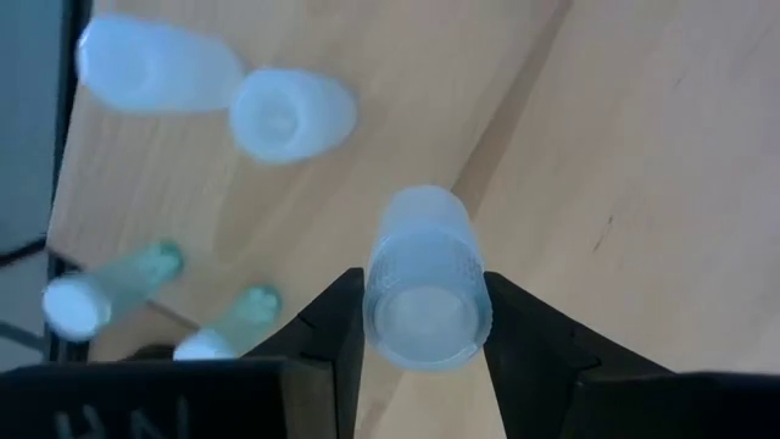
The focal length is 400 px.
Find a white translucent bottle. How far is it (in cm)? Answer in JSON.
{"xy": [155, 67], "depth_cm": 13.9}
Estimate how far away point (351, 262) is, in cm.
21.0
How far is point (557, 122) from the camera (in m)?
0.217
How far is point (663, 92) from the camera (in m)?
0.206
